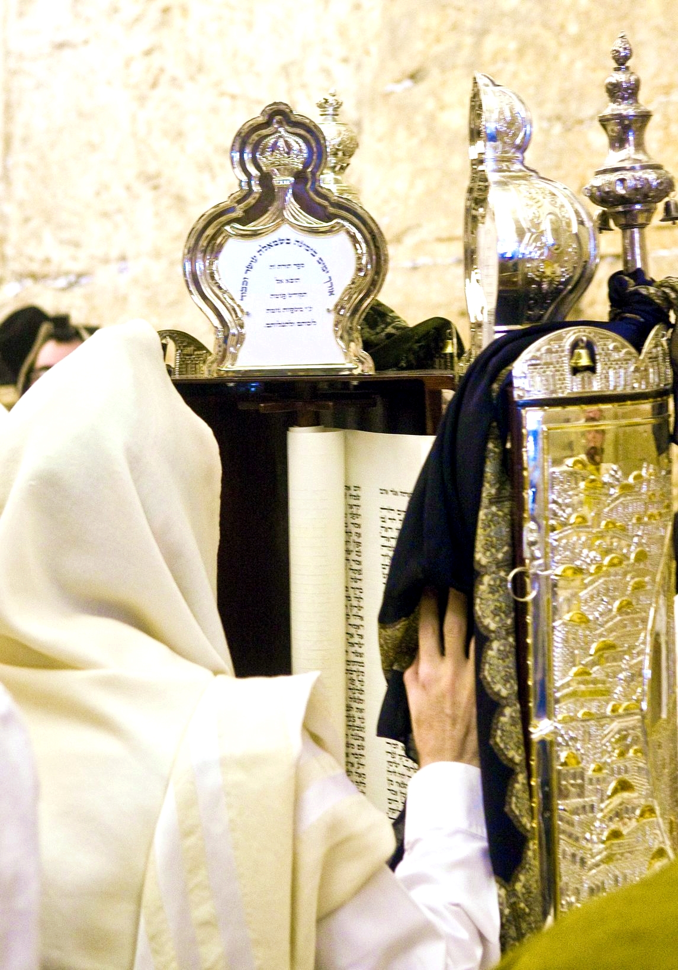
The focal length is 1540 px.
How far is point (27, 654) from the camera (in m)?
1.196
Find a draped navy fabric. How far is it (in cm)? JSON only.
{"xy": [455, 532], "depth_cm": 146.6}
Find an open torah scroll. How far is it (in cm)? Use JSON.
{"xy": [348, 582], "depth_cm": 171.7}
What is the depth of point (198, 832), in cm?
114.5
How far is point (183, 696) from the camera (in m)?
1.172
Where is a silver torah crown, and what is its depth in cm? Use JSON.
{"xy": [518, 225], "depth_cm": 150.1}
